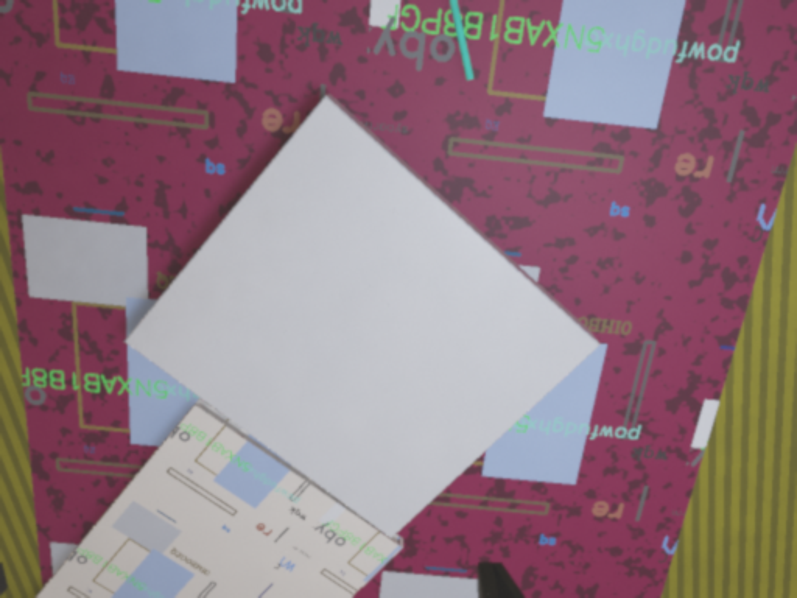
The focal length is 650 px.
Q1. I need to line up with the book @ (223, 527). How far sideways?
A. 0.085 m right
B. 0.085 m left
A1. B

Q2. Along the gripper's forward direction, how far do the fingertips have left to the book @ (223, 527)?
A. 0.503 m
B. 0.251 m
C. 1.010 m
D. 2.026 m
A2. B

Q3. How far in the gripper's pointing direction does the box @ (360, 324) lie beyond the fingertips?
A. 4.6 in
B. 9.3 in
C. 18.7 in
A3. B

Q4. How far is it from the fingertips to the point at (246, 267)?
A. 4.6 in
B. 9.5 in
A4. B

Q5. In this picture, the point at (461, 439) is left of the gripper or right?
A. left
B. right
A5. B

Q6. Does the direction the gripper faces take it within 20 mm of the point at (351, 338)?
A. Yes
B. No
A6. B

